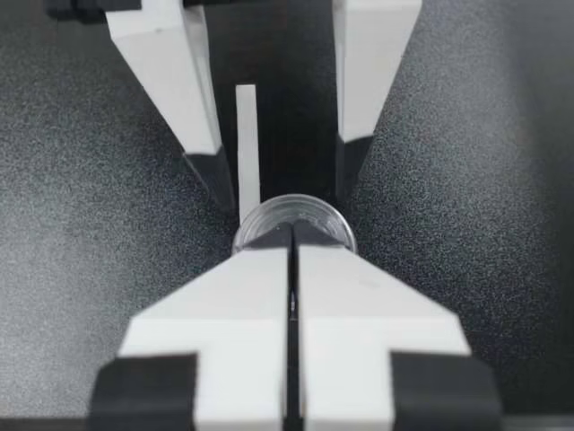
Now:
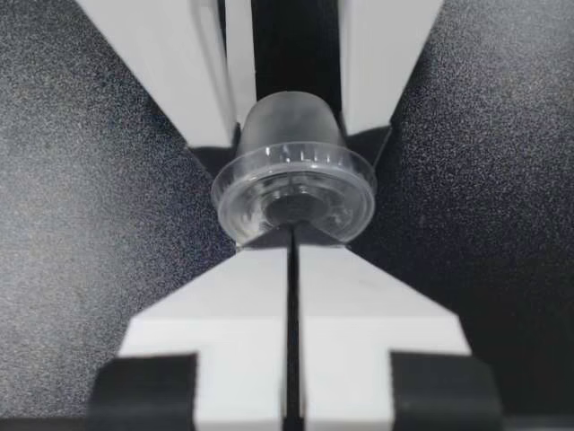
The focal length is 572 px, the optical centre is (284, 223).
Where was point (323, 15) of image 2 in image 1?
[314, 137]
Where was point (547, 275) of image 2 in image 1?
[488, 337]
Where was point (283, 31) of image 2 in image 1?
[284, 148]
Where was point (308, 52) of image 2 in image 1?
[303, 164]
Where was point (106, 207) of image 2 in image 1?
[142, 279]
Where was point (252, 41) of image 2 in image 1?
[260, 155]
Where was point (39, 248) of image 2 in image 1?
[88, 310]
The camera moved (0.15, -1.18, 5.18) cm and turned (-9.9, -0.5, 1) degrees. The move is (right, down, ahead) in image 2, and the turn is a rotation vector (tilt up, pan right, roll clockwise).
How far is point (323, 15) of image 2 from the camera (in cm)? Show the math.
Same point in image 1: (314, 137)
Lens distortion: small
Corrected for the turn = (314, 137) rotated by (9.9, 0.5, -1) degrees = (318, 32)
Disparity in y = 32 - 15 = 17 px
Pixels from centre = 32 - 223 = -191 px
Depth = (focal length * move down - pixels from centre * move ahead) / disparity = (572 * (-1.18) - (-191) * 5.18) / 17 = (-674.96 - (-989.38)) / 17 = 314.42 / 17 = 18.5 cm
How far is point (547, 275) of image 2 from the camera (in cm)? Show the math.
Same point in image 1: (488, 337)
Lens distortion: small
Corrected for the turn = (488, 337) rotated by (9.9, 0.5, -1) degrees = (491, 233)
Disparity in x = 491 - 547 = -56 px
Pixels from centre = 491 - 284 = 207 px
Depth = (focal length * move right - pixels from centre * move ahead) / disparity = (572 * 0.15 - 207 * 5.18) / (-56) = (85.8 - 1072.26) / (-56) = -986.46 / (-56) = 17.6 cm
